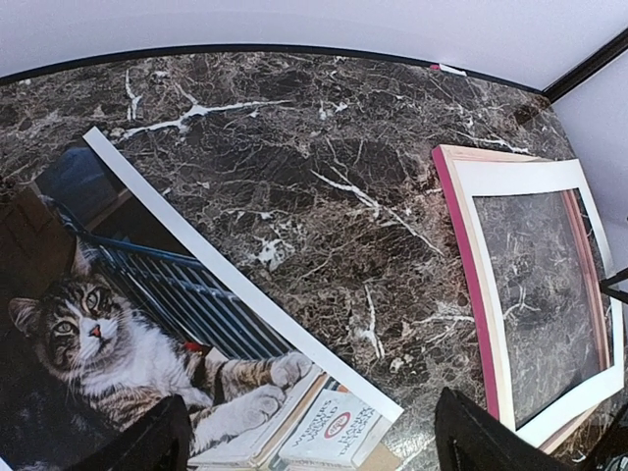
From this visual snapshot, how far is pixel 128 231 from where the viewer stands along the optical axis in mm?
256

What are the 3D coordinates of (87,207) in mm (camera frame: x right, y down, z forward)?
(-189, -25, 250)

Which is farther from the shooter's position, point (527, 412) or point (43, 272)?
point (527, 412)

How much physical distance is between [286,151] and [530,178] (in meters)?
0.39

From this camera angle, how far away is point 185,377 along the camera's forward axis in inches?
9.37

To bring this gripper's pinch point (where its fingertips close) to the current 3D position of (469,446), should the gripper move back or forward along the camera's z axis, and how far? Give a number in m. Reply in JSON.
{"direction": "back", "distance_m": 0.021}

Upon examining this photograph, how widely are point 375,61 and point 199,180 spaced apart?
11.68 inches

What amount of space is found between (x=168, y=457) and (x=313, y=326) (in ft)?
0.70

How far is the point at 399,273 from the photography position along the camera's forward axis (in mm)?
328

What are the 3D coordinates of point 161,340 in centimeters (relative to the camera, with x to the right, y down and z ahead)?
(-11.3, 8.2, 24.0)

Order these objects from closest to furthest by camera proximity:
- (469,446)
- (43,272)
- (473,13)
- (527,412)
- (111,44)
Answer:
(469,446) < (43,272) < (111,44) < (527,412) < (473,13)

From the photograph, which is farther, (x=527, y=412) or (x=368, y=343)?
(x=527, y=412)

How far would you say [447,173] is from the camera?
0.37 meters

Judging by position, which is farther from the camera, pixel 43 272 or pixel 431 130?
pixel 431 130

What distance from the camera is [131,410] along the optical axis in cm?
21.6

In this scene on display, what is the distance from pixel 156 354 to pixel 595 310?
0.67 metres

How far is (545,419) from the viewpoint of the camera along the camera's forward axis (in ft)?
1.09

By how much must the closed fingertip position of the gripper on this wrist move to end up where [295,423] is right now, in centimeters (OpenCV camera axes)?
(-1.1, 10.1, 15.8)

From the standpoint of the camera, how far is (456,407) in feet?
0.27

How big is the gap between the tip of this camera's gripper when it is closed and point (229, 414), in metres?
0.18

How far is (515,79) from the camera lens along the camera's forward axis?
0.56 meters

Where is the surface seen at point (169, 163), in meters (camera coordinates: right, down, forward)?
(-0.125, -0.068, 0.288)

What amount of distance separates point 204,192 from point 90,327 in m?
0.15

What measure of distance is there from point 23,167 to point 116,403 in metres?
0.23

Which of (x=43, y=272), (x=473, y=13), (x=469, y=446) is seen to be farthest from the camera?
(x=473, y=13)

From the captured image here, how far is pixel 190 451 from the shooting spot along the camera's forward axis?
220mm

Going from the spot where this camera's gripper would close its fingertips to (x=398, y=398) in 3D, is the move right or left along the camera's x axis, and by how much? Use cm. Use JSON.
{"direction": "right", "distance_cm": 8.7}
